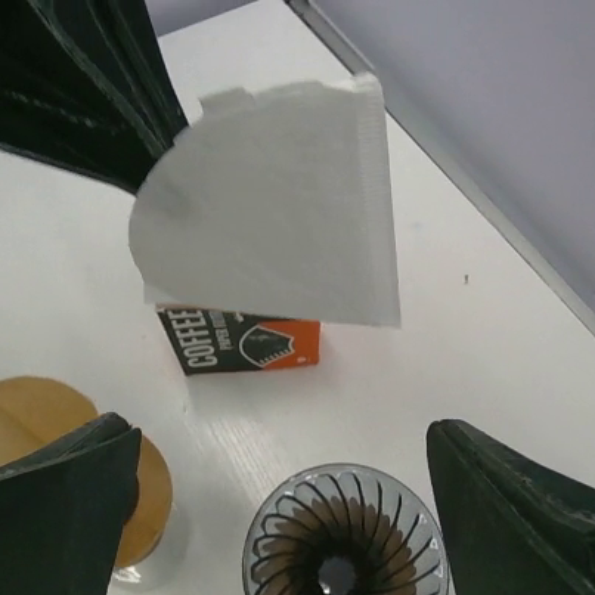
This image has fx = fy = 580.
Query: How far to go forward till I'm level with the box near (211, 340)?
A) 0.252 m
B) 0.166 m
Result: A) 0.252 m
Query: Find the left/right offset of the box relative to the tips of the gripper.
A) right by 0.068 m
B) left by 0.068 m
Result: B) left by 0.068 m
